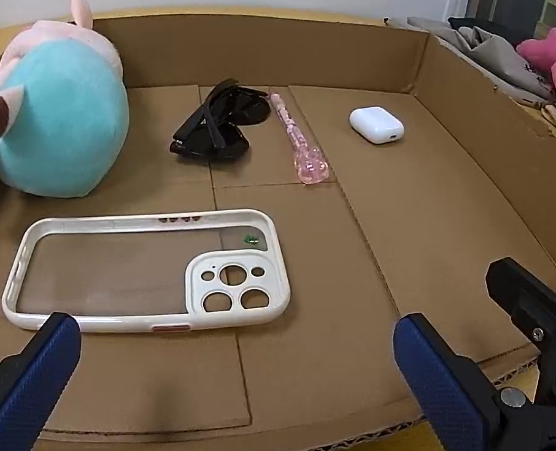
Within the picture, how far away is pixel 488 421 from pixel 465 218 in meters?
0.238

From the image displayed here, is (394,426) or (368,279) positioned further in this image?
(368,279)

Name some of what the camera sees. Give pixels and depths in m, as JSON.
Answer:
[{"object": "blue dress", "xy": [52, 120], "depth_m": 0.170}, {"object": "white phone case", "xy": [143, 267], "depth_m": 0.201}, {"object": "shallow cardboard tray", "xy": [476, 164], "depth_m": 0.338}, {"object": "pink pen", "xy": [298, 138], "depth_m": 0.299}, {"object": "white earbud case", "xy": [378, 123], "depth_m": 0.321}]

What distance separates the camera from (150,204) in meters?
0.238

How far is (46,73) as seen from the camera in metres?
0.168

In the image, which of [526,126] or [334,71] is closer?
[526,126]

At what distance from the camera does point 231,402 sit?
157 mm

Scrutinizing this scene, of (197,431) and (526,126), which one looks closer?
(197,431)

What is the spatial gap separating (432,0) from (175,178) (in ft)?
3.013

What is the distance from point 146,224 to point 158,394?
0.104 metres

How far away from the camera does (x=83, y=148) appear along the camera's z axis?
18.7 centimetres

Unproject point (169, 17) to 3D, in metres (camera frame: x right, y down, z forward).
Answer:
(-0.100, -0.198, 0.309)

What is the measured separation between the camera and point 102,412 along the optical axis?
0.463 feet

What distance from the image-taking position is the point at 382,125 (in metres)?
0.319

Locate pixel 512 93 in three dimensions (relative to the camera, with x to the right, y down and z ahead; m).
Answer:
(0.411, -0.218, 0.533)

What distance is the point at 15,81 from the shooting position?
0.159 m

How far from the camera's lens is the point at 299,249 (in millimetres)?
229

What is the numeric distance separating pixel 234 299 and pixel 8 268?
0.449 ft
